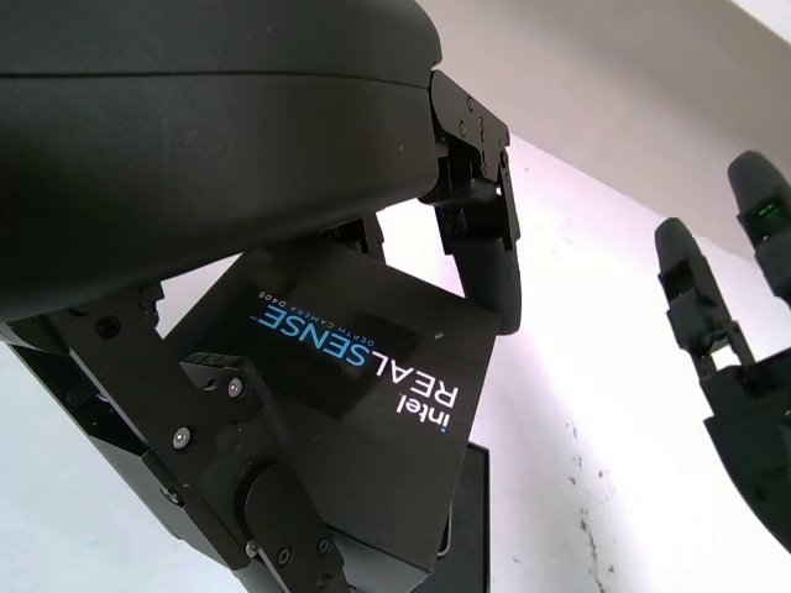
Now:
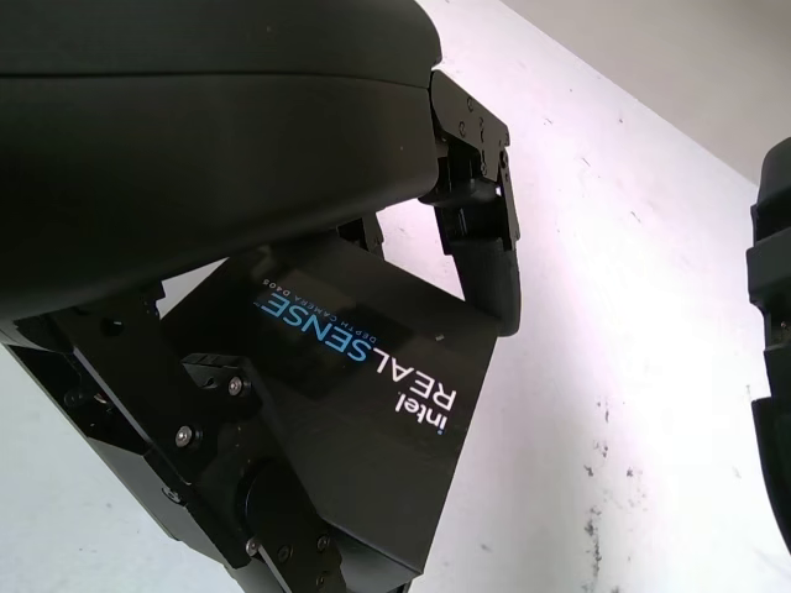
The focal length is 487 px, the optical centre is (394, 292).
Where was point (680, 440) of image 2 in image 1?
[631, 438]
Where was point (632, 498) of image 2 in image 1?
[607, 493]
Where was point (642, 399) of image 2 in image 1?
[598, 412]
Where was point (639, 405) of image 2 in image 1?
[597, 418]
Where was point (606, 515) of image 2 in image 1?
[593, 513]
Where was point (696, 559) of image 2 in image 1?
[660, 528]
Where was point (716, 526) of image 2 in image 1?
[669, 499]
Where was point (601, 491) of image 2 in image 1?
[585, 494]
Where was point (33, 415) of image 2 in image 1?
[174, 546]
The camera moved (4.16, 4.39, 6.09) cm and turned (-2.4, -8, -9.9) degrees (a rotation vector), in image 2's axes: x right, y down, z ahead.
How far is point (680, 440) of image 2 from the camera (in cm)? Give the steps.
Same point in image 1: (631, 438)
Lens distortion: small
With the camera's turn undone = (631, 438) rotated by (2.4, 8, 9.9) degrees = (687, 474)
Shift in y = 474 - 440 = 34 px
Pixels from centre = 474 - 292 = 182 px
Depth = (focal length · move down - pixels from centre · move ahead) / shift = (487 · 4.39 - 182 · 6.09) / 34 = (2137.93 - 1108.38) / 34 = 1029.55 / 34 = 30.3 cm
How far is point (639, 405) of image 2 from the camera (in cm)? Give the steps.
Same point in image 1: (597, 418)
Lens distortion: small
With the camera's turn undone = (597, 418) rotated by (2.4, 8, 9.9) degrees = (654, 445)
Shift in y = 445 - 405 = 40 px
Pixels from centre = 445 - 292 = 153 px
Depth = (focal length · move down - pixels from centre · move ahead) / shift = (487 · 4.39 - 153 · 6.09) / 40 = (2137.93 - 931.77) / 40 = 1206.16 / 40 = 30.2 cm
